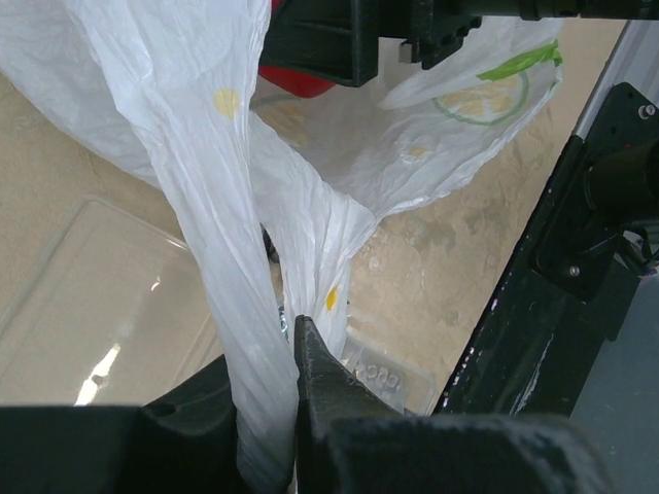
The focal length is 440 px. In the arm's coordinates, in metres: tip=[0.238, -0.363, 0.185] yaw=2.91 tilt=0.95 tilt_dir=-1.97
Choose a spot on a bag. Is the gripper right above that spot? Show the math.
Bag: at (134, 69)
Where the gripper would land: (240, 306)
Gap right in the picture ≈ -0.049 m
Gap up in the picture ≈ 0.073 m
Picture right, in the arm's axes = (cos(yaw), sin(yaw)) = (cos(2.91), sin(2.91)) = (-0.973, 0.230)
Picture up, in the arm's axes = (-sin(yaw), cos(yaw)) = (-0.230, -0.973)
Move = gap right × picture right + gap up × picture up = -0.049 × (-0.973, 0.230) + 0.073 × (-0.230, -0.973) = (0.031, -0.082) m
New position = tip + move = (0.238, -0.363) + (0.031, -0.082) = (0.269, -0.445) m
Distance to move = √(0.031² + (-0.082)²) = 0.088 m
Lined up (within 0.02 m)? 0.088 ≥ 0.02, so no
